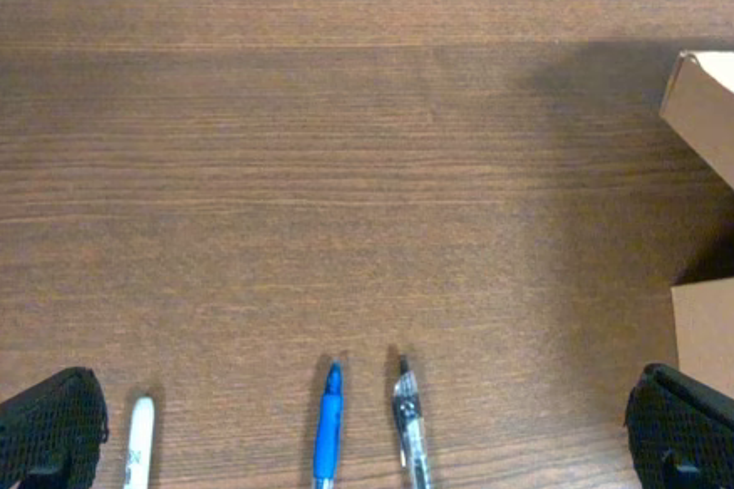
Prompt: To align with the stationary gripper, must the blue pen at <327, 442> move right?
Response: Yes

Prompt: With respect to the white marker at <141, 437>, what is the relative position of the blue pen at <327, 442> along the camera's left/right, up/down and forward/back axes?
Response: 0.095 m right / 0.003 m down / 0.002 m forward

